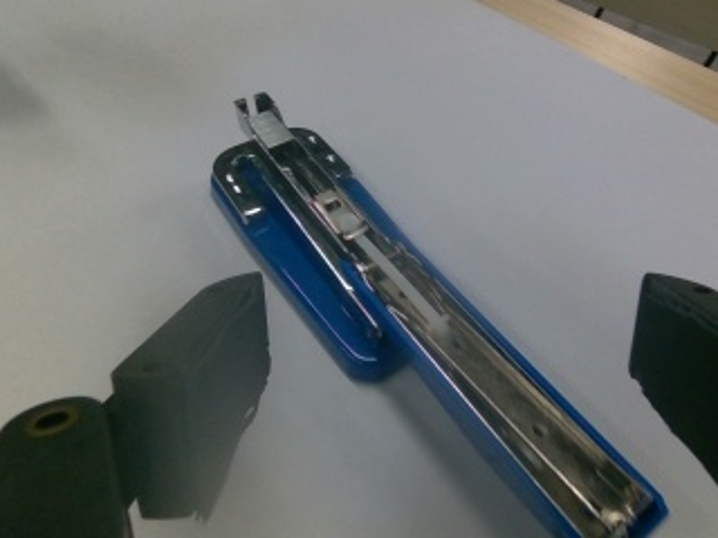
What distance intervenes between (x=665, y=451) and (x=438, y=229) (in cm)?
12.0

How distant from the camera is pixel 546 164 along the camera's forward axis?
9.45 inches

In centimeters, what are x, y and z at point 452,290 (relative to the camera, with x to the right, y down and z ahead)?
(3.0, 0.7, 15.5)

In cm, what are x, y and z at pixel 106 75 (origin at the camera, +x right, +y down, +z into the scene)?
(-15.3, -11.9, 31.2)

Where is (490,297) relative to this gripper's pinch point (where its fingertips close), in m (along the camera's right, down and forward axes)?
(0.033, 0.005, 0.080)

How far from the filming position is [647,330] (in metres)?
0.088

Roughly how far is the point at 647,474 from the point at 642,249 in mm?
98

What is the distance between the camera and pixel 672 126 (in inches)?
10.07

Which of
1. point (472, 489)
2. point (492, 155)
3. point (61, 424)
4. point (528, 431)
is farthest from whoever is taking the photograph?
point (492, 155)

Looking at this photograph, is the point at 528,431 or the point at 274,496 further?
the point at 274,496

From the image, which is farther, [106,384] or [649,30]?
[649,30]

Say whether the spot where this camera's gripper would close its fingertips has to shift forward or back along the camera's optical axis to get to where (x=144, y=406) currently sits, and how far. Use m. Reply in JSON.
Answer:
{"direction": "back", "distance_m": 0.044}

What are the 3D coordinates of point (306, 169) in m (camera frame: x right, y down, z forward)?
(-0.020, -0.040, 0.197)

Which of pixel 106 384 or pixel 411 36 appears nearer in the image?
pixel 106 384

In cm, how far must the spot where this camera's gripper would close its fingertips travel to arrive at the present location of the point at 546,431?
4.6

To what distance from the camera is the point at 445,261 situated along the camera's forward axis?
204 millimetres

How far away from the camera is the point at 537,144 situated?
251 millimetres

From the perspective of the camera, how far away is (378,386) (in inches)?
6.69

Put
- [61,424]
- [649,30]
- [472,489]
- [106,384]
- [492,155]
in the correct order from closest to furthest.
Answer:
1. [61,424]
2. [472,489]
3. [106,384]
4. [492,155]
5. [649,30]

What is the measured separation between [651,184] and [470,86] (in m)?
0.120

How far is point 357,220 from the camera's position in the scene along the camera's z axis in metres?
0.177

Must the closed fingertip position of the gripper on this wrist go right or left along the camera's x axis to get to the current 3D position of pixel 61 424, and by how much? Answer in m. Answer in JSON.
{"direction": "left", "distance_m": 0.057}

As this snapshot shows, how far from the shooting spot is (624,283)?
0.191 metres

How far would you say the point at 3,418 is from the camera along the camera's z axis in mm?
172

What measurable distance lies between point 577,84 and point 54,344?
0.981ft

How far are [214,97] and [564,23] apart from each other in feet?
0.936

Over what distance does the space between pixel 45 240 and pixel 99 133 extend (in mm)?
78
